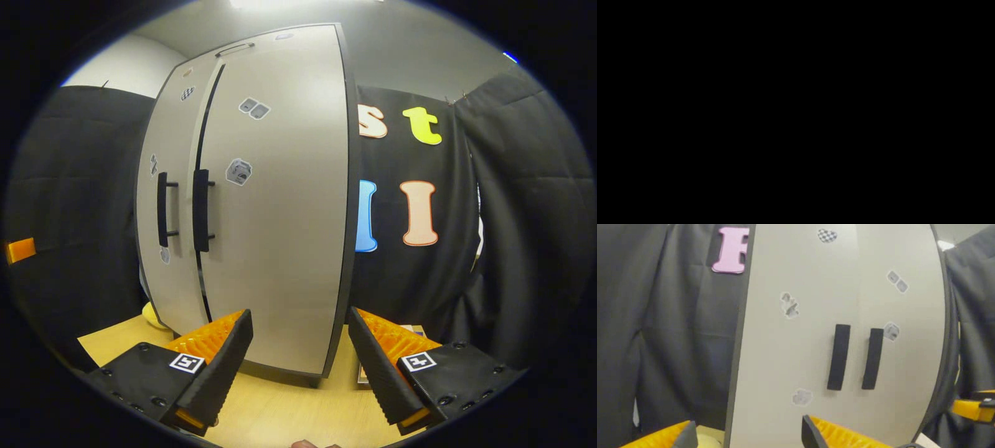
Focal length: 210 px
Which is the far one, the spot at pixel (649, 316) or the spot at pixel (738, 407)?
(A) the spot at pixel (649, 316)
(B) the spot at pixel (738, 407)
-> (A)
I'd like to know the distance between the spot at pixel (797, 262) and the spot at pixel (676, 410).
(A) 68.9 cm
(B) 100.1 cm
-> (B)
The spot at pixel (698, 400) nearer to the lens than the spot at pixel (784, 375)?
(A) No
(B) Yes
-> (A)
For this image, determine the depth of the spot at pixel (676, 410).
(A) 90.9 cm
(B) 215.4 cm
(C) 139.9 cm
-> (A)
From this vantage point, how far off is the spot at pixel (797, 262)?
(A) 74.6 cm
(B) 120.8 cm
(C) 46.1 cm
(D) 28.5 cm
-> (C)
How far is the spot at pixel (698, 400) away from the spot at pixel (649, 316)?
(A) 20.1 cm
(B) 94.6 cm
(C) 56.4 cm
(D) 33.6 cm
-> (C)
